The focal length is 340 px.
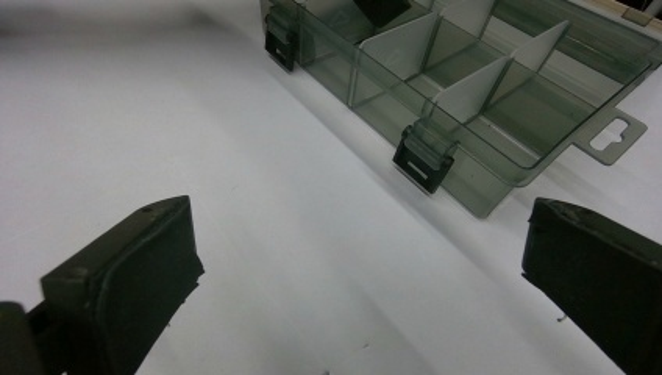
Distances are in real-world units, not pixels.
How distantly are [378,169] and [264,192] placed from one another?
5.9cm

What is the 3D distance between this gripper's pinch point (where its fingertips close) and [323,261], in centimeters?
4.3

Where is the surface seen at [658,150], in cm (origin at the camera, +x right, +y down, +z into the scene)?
(19.6, -2.2, 20.2)

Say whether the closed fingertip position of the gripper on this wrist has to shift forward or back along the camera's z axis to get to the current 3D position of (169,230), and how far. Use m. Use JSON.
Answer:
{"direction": "back", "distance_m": 0.040}

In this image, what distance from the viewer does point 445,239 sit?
156mm

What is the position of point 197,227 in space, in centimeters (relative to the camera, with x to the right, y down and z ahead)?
(-5.9, 1.8, 15.0)

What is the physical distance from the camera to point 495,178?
5.51 inches

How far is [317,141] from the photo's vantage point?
185mm

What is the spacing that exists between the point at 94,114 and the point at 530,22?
269mm

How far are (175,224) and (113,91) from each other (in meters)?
0.164

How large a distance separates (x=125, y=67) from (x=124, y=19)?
58 millimetres

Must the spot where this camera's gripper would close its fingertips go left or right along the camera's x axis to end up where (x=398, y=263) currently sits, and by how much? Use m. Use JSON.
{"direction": "right", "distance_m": 0.021}

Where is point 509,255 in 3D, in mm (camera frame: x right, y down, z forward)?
(82, 31, 154)

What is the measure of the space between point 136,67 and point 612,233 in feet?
0.790

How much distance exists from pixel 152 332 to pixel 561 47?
10.17 inches

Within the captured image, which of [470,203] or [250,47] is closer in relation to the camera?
[470,203]

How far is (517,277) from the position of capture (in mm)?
148

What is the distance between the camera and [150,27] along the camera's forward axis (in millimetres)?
235

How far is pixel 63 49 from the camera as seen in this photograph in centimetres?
21.3

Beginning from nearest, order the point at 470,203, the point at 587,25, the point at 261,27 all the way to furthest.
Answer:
the point at 470,203 < the point at 587,25 < the point at 261,27

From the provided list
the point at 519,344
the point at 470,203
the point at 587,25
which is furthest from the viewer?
the point at 587,25

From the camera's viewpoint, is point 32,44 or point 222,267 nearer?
point 222,267

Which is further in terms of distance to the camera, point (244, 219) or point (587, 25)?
point (587, 25)

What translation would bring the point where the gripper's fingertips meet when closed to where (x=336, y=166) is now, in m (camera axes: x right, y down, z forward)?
(-0.006, -0.017, 0.064)

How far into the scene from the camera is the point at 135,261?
0.202ft

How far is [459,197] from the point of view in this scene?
16.4 centimetres

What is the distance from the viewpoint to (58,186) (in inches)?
6.15
